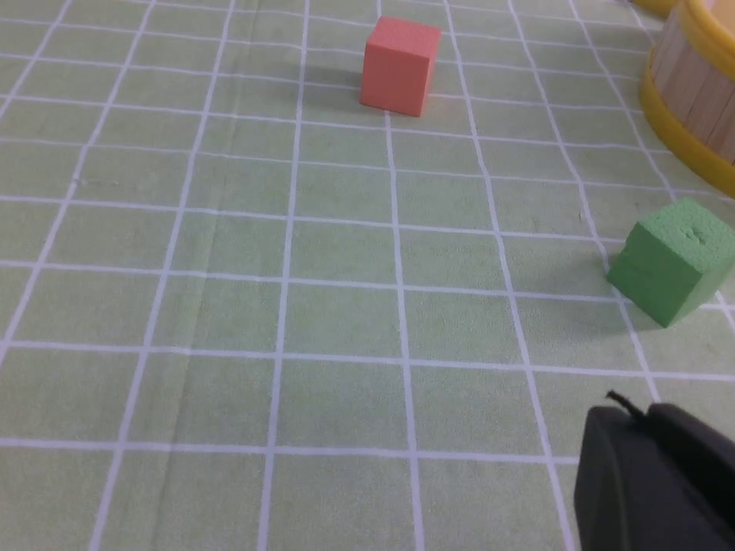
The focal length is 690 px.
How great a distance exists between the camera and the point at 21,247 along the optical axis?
278 mm

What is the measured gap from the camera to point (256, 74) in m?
0.389

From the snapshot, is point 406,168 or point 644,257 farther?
point 406,168

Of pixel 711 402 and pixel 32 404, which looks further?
pixel 711 402

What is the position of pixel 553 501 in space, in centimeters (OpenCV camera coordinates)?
(6.1, 7.4, 22.5)

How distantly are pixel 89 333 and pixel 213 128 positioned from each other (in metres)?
0.138

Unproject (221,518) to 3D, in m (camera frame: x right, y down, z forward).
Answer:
(-0.044, 0.074, 0.209)

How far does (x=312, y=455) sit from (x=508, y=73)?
28.7 centimetres

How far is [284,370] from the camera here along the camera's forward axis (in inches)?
9.84

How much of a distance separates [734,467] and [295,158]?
10.80 inches

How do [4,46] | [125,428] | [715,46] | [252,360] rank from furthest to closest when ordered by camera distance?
[4,46]
[715,46]
[252,360]
[125,428]

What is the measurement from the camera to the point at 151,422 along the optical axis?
0.229 m

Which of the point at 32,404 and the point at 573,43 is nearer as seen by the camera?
the point at 32,404

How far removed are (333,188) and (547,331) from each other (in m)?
0.119

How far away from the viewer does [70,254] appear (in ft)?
0.912

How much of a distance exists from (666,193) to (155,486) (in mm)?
279

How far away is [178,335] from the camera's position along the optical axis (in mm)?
256

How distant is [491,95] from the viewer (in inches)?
15.83

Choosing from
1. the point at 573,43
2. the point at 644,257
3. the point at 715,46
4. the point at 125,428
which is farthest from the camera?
the point at 573,43

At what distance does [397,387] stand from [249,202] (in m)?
0.116

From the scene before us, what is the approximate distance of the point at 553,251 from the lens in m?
0.313

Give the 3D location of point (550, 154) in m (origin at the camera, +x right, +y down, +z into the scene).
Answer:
(0.097, -0.064, 0.366)

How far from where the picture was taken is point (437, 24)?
1.497 ft
